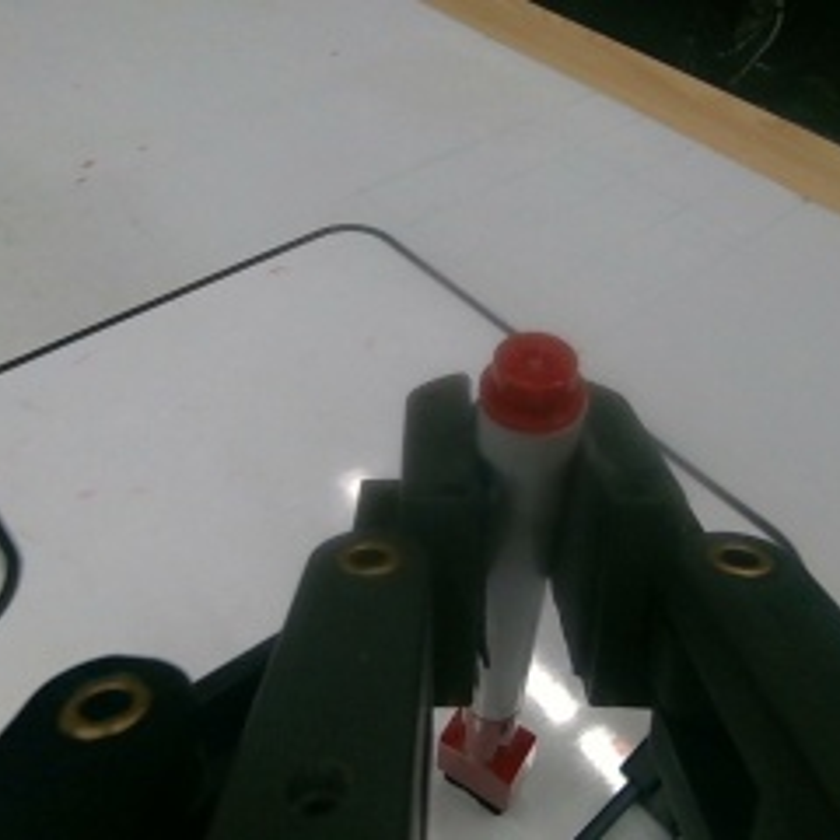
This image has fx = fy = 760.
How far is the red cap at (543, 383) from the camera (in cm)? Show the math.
Physical size ≈ 1.1 cm
Edges: (481, 383), (582, 383)
Apparent size = 582 - 481 = 101 px
Distance from the camera = focal length · physical size / apparent size = 760 · 1.1 / 101 = 8.3 cm
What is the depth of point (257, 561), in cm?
19.3
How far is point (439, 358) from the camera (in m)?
0.246
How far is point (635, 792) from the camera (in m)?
0.161
